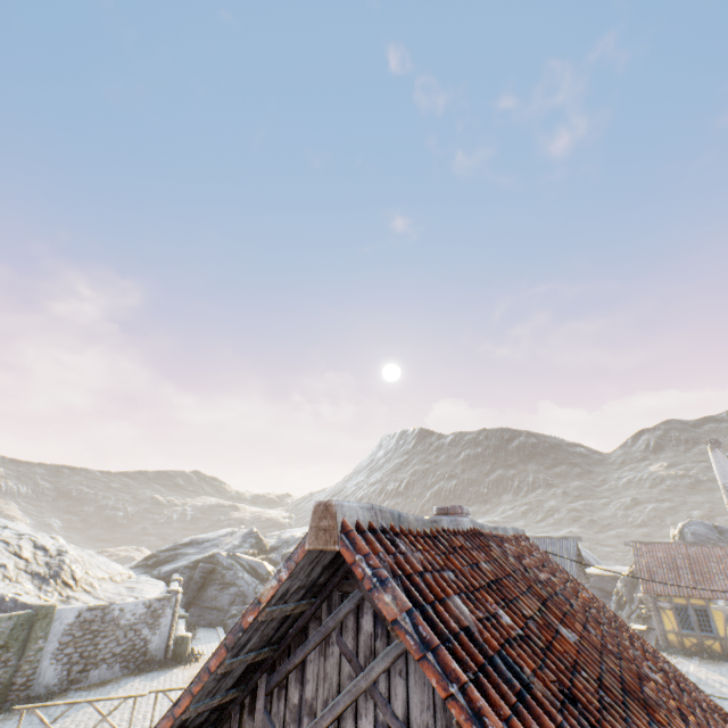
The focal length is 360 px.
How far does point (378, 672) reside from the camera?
2648 mm

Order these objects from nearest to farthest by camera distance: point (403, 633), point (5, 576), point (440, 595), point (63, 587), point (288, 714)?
point (403, 633)
point (440, 595)
point (288, 714)
point (5, 576)
point (63, 587)

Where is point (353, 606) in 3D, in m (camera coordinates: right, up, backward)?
(-0.09, -1.95, -2.93)

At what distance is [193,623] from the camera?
84.5 ft

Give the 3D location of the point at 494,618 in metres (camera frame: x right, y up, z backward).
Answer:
(1.07, -2.09, -3.00)

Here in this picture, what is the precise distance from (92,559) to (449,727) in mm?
37535

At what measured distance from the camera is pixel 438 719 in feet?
7.86

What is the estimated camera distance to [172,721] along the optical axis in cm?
268

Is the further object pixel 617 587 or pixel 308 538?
pixel 617 587

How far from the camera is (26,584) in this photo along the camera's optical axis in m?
19.6

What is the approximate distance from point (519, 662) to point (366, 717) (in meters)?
1.16

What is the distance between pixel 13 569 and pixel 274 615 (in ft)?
88.3

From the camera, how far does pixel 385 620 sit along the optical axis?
2.76 metres

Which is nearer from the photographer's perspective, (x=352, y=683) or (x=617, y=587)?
(x=352, y=683)

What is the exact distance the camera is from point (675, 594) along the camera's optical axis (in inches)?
861

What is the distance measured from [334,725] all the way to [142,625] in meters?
21.1

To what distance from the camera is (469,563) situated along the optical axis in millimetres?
3742

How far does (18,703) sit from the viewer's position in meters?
13.5

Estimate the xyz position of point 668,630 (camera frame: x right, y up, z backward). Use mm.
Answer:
(18208, -15962, -21781)

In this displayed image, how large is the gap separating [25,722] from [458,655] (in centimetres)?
1910

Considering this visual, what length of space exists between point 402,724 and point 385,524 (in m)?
1.25

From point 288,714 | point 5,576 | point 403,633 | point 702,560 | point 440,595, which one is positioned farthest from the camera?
point 702,560

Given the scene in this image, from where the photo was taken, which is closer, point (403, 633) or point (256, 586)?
point (403, 633)
